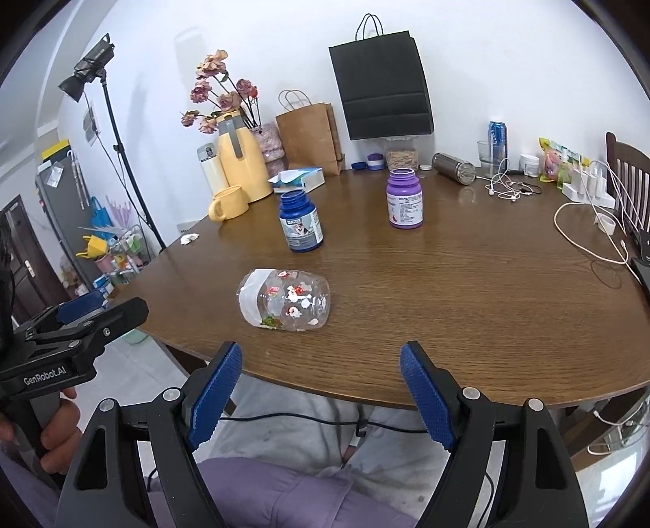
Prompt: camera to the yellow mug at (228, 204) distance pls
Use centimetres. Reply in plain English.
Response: The yellow mug at (228, 204) sits 65.5 cm from the camera.

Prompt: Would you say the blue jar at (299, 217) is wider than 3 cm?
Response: Yes

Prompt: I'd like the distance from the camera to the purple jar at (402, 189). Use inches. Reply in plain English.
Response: The depth of the purple jar at (402, 189) is 14.8 in.

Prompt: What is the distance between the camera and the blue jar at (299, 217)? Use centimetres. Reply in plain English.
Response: From where the picture was taken, the blue jar at (299, 217) is about 38.6 cm away.

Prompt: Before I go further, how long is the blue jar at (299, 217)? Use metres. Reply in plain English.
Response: The real-world length of the blue jar at (299, 217) comes to approximately 0.104 m.

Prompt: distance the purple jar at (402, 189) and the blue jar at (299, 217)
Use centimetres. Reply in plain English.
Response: The real-world distance between the purple jar at (402, 189) and the blue jar at (299, 217) is approximately 17.5 cm.

